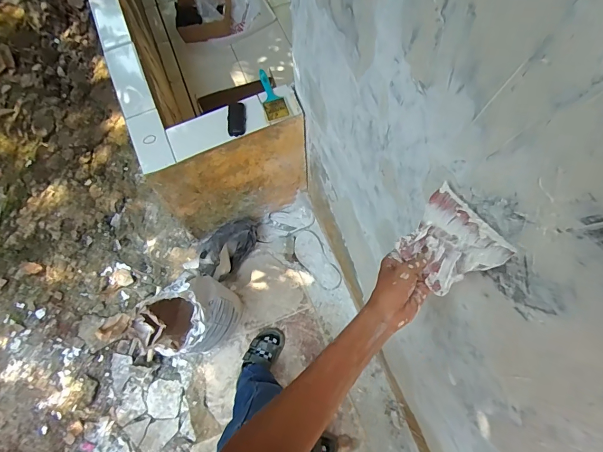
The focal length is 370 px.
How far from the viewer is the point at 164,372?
157.5cm

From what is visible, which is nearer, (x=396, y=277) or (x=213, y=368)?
(x=396, y=277)

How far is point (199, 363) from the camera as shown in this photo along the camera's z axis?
1450 mm

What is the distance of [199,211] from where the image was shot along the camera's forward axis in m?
1.402

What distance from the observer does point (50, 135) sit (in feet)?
6.446

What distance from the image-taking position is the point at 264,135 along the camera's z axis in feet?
3.725

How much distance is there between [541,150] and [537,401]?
357mm

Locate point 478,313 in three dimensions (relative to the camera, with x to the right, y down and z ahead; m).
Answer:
(0.271, 0.134, 0.561)

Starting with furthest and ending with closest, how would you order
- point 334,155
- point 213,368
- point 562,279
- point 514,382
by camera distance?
point 213,368 > point 334,155 > point 514,382 > point 562,279

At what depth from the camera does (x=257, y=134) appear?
3.675 feet

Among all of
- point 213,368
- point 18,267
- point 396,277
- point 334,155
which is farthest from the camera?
point 18,267

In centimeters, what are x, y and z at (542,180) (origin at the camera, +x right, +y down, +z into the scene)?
(23.0, -4.3, 34.9)

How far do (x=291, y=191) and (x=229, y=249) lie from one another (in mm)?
352

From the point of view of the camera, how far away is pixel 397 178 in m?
0.669

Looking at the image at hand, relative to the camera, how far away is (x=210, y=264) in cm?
143.0

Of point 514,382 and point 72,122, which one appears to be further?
point 72,122

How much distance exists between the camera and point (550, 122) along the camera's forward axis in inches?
12.57

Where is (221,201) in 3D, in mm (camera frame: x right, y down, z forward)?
(-305, -93, 1399)

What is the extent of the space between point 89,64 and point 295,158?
63.33 inches

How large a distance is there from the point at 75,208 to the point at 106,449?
109.5cm

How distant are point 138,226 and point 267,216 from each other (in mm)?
638

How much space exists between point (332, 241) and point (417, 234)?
977 millimetres

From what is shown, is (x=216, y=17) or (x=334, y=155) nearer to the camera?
(x=334, y=155)
